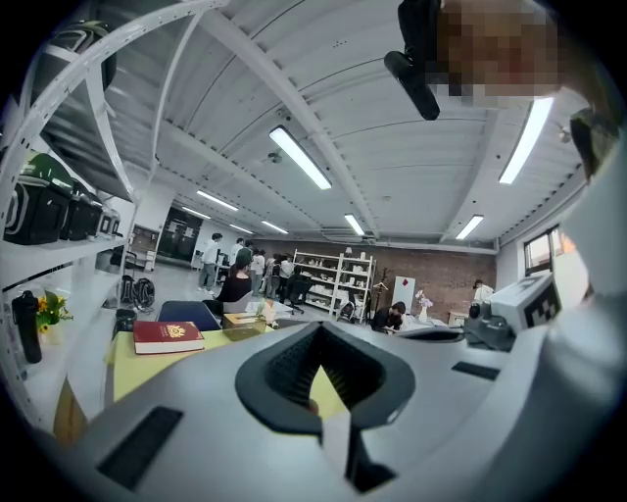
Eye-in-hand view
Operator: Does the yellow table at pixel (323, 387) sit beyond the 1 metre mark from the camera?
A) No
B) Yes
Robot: A
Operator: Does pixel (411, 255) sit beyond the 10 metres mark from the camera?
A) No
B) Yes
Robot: A
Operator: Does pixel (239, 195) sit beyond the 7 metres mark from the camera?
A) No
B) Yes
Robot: A
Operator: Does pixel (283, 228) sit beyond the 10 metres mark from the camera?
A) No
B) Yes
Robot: A
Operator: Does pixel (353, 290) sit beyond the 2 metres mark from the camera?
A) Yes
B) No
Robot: A
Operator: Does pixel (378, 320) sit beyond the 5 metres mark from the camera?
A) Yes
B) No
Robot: B
